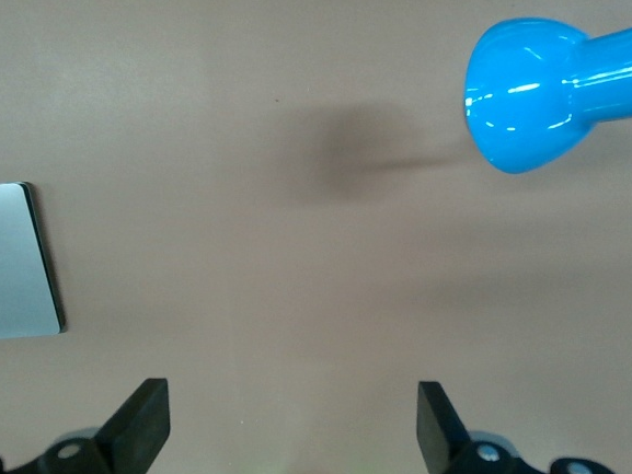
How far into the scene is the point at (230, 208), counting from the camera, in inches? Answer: 22.2
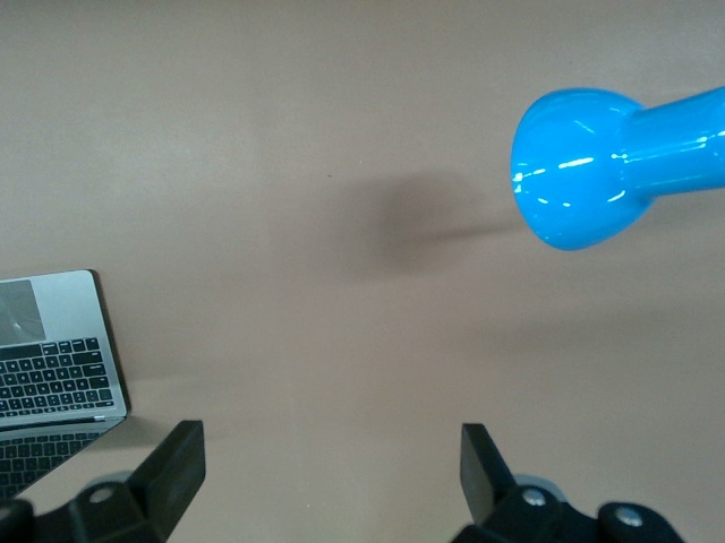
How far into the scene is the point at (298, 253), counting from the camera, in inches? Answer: 22.1
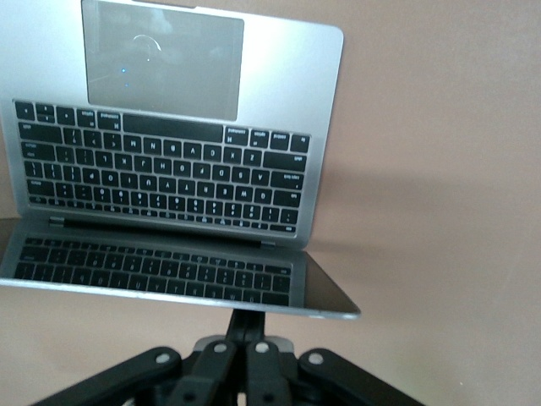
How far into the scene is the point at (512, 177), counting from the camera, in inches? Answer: 12.7
